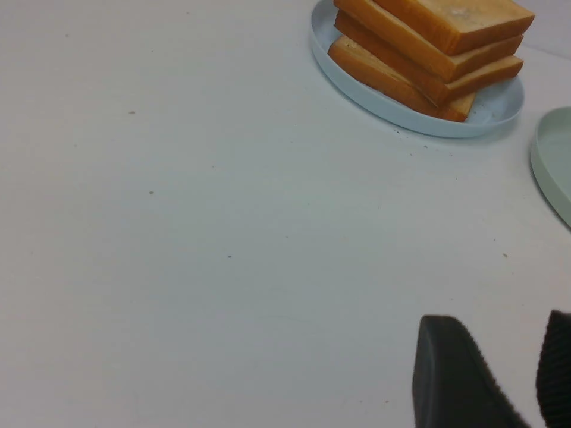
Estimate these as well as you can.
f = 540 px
depth reading for the spot at pixel column 29, row 116 (millimetres) = 299
more distant of the spot at pixel column 515, row 79 / the spot at pixel column 197, row 383 = spot at pixel column 515, row 79
sensor-to-spot at pixel column 267, row 252 distance (millimetres) = 277
